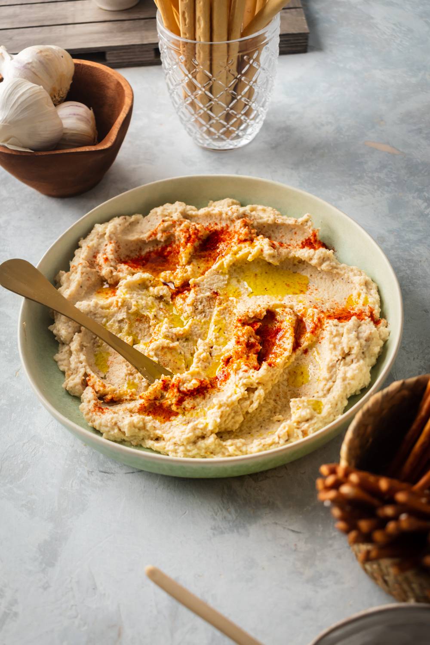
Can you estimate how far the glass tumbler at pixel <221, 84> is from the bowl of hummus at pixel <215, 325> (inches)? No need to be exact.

8 inches

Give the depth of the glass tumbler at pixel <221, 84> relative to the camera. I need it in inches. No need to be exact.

Looks like 27 inches.

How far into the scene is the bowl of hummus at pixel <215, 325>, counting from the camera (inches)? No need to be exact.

Roughly 23 inches.

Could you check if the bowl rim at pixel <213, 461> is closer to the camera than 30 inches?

Yes.

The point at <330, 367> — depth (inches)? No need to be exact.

Depth: 22 inches.

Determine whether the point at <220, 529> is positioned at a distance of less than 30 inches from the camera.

Yes.

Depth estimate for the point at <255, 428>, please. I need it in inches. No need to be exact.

Close to 22 inches.

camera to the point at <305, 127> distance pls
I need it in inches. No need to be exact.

The depth is 31 inches.

